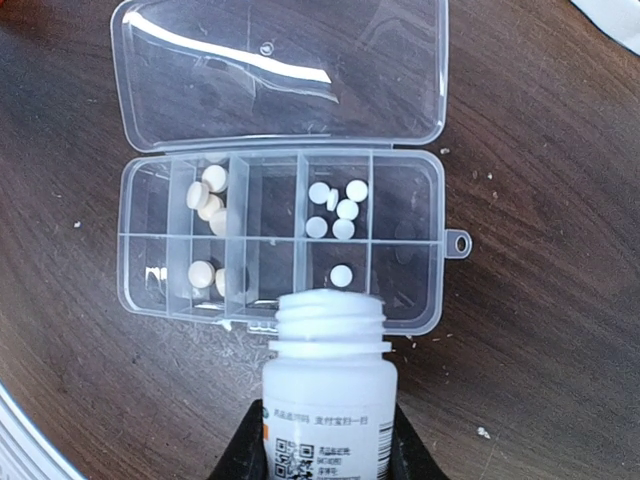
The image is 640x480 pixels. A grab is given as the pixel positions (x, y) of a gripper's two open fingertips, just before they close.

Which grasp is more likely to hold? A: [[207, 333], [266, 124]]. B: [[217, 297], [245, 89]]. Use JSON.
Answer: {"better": "A", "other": "finger_hits_object"}

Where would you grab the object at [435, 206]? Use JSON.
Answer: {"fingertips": [[242, 340], [261, 120]]}

